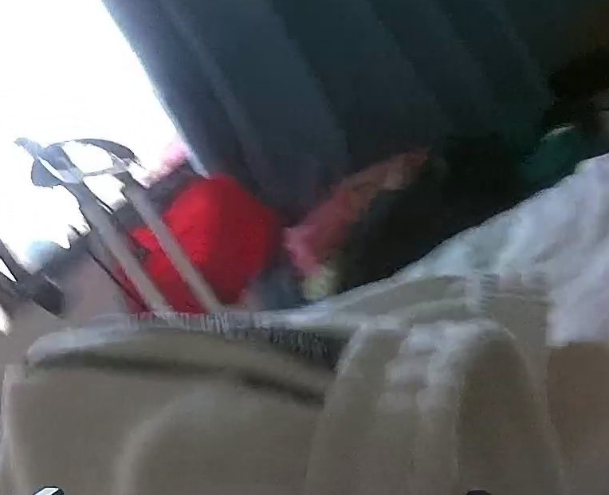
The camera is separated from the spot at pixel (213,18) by 1.46 m.
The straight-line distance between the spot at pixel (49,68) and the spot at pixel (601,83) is 1.58 m.
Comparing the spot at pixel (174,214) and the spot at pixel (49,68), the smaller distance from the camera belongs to the spot at pixel (174,214).
